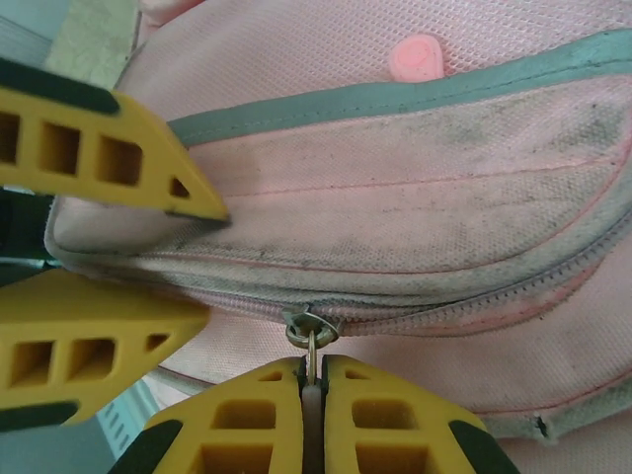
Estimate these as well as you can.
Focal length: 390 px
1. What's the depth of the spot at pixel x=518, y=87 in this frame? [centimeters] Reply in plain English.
The distance from the camera to the spot at pixel x=518, y=87 is 8.1 centimeters.
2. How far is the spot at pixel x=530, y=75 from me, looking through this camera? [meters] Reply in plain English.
In camera coordinates, the spot at pixel x=530, y=75 has a depth of 0.081 meters.
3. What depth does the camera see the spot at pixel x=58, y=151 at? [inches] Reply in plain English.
The range from the camera to the spot at pixel x=58, y=151 is 3.4 inches.
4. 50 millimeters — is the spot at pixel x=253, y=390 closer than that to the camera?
no
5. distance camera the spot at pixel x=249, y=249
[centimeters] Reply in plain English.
In camera coordinates, the spot at pixel x=249, y=249 has a depth of 9.9 centimeters.
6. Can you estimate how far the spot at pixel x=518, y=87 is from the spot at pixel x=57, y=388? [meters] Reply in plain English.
The spot at pixel x=57, y=388 and the spot at pixel x=518, y=87 sit about 0.122 meters from each other.
